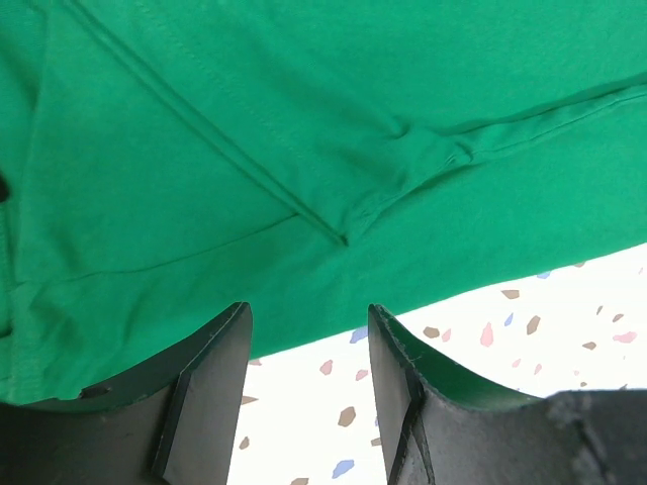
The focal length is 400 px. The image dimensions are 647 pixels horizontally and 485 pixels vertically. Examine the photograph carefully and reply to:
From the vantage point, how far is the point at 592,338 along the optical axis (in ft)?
1.001

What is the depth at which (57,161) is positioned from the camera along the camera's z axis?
0.152 metres

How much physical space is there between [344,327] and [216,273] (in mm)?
77

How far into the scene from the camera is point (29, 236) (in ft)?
0.513

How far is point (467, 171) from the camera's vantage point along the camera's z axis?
8.53 inches

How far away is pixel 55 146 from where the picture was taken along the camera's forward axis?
151mm

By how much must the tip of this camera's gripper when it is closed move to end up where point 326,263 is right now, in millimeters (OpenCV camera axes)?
(6, -15, 56)

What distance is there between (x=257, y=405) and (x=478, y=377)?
0.171m

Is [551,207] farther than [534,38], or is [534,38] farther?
[551,207]

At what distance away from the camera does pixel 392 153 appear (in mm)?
196

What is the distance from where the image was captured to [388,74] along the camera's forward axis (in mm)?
187

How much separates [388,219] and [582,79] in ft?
0.466

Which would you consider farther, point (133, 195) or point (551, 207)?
point (551, 207)

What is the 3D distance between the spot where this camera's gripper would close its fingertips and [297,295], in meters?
0.057

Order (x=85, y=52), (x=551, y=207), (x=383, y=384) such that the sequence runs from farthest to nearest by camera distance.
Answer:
1. (x=551, y=207)
2. (x=85, y=52)
3. (x=383, y=384)

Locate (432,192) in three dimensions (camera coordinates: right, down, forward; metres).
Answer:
(0.055, -0.029, 0.213)

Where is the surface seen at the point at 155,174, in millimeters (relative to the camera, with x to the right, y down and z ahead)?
(-74, -30, 166)

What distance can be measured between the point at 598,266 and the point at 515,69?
16.2 cm

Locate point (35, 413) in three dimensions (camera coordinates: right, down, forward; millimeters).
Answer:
(-31, 17, 41)

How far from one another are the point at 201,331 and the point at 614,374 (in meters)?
0.363

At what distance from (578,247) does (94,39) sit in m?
0.289

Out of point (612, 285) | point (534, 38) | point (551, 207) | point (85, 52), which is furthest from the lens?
point (612, 285)

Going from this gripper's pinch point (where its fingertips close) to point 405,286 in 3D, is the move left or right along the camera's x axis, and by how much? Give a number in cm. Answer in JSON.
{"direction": "right", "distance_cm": 5.2}

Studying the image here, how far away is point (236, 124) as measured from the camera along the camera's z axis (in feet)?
0.559

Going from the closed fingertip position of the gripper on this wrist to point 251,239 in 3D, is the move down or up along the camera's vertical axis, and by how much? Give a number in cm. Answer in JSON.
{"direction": "up", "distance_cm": 2.7}

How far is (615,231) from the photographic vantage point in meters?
0.269

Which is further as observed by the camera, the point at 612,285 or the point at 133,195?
the point at 612,285
